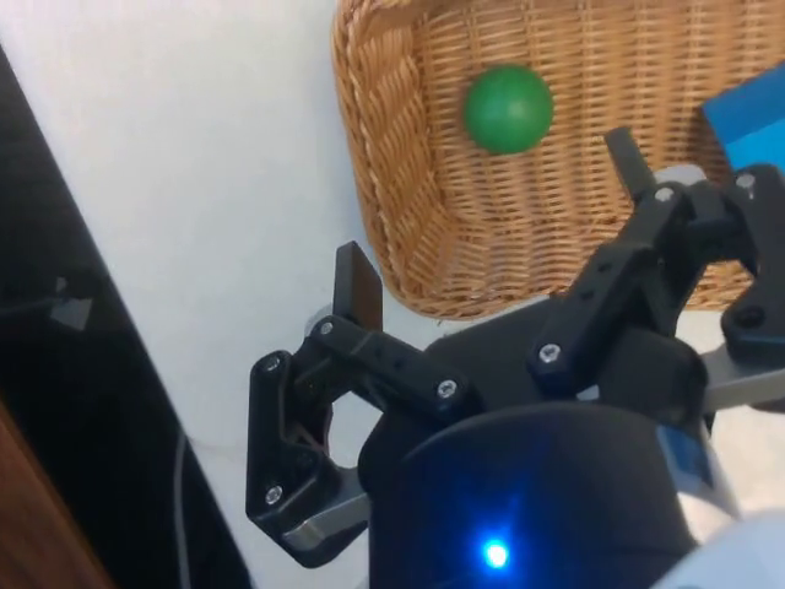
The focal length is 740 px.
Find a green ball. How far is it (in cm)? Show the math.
Position in the image: (507, 108)
Edge pixels: (463, 109), (552, 109)
Apparent span = 552 - 463 = 89 px
True span ≈ 4.4 cm
Depth = focal length · true span / apparent span = 740 · 4.4 / 89 = 36.6 cm
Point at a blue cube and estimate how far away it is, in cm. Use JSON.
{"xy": [756, 111], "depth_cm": 34.7}
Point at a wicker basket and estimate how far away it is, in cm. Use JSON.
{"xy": [405, 185], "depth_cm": 40.8}
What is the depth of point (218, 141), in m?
0.455
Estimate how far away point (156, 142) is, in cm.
46.2
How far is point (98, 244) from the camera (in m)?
0.518
